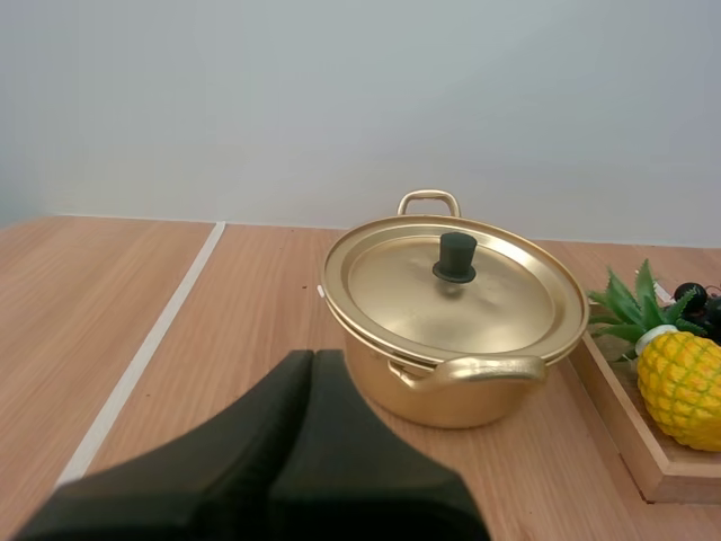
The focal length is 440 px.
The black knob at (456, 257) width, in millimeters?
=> 21 mm
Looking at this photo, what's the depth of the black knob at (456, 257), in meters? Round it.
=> 0.27 m
